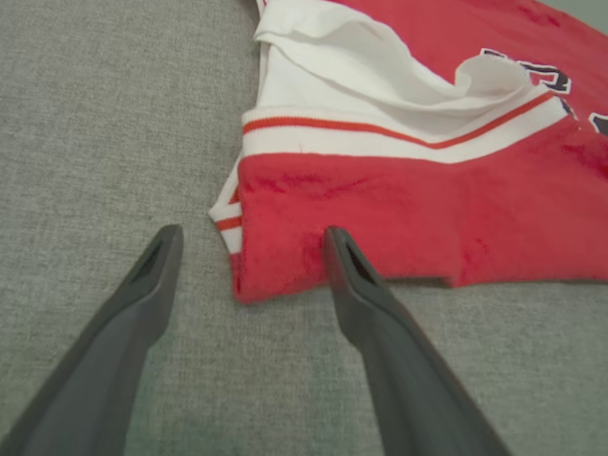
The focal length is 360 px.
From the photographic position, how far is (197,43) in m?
0.15

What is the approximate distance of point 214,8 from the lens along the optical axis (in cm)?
17.0

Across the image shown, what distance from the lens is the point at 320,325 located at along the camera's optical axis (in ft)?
0.39

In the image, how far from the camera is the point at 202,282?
0.356ft

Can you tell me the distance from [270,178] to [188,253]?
0.118ft

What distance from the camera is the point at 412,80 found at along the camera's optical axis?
0.526ft

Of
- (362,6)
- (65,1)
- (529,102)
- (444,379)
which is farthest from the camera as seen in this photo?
(362,6)

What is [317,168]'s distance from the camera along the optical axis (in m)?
0.12

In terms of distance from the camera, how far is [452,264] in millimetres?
136

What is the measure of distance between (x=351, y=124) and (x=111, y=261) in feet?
0.31

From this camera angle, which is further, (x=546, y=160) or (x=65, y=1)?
(x=546, y=160)

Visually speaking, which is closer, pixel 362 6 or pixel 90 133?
pixel 90 133

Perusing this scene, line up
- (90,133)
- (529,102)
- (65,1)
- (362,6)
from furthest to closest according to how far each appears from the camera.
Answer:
(362,6) → (529,102) → (65,1) → (90,133)

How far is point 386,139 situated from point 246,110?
0.185 feet

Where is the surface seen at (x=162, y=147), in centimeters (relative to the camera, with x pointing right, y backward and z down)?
(-5.1, -12.3, -3.0)

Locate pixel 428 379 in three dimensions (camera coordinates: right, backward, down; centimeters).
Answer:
(2.2, -6.8, 2.7)

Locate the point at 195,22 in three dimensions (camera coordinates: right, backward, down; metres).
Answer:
(-0.051, -0.159, -0.098)

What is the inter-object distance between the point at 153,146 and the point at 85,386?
8.9cm

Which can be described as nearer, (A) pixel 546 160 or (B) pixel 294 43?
(B) pixel 294 43

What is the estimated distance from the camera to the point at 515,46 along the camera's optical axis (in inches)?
9.70

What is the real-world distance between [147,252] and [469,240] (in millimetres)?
118

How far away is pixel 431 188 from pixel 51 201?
0.13 meters

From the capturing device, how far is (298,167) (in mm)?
116
